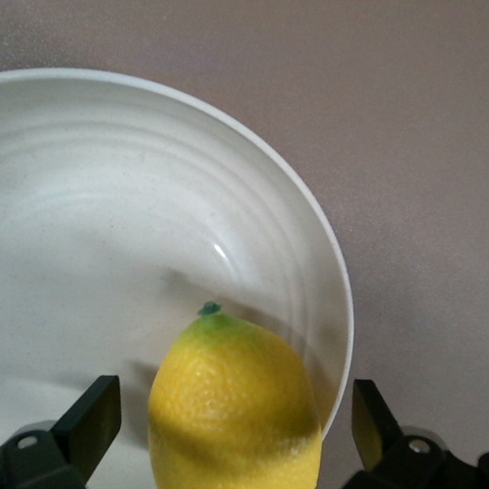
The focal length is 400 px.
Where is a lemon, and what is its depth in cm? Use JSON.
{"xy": [235, 402], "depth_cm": 11.9}
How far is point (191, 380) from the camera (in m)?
0.124
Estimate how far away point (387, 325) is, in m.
0.193
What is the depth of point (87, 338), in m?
0.155
